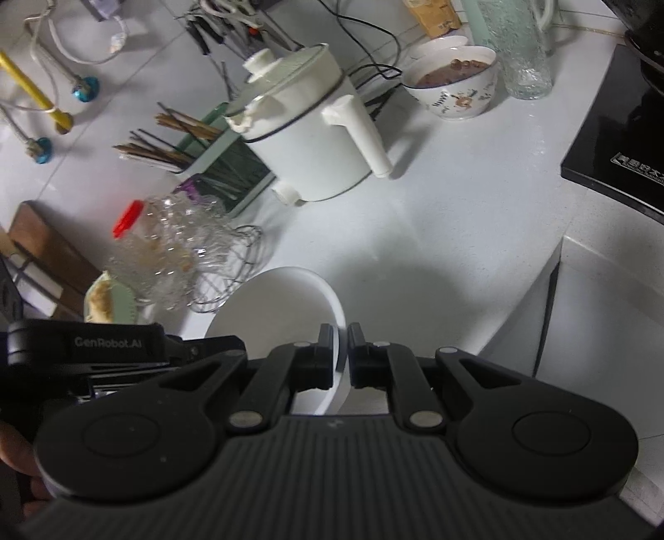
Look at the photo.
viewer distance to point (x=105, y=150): 457 mm
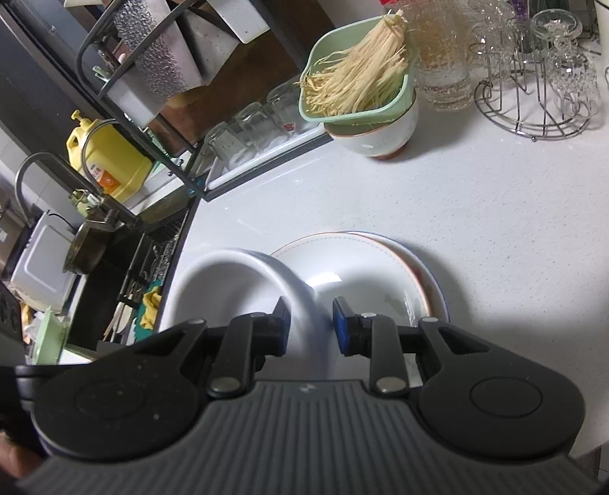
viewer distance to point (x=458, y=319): 189 mm
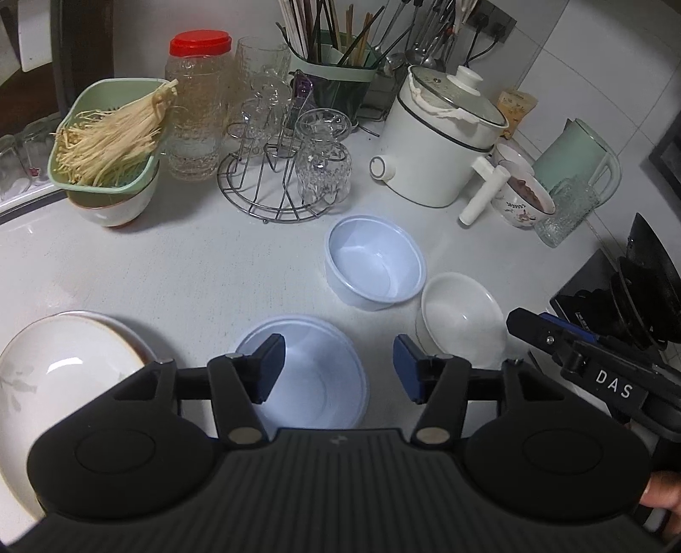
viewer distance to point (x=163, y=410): 61 mm
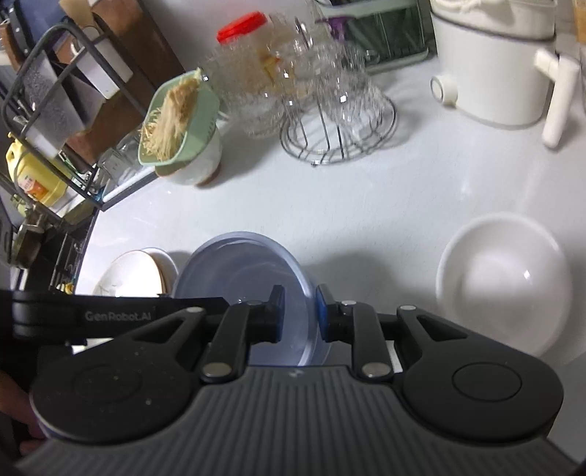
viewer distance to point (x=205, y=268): 177 mm
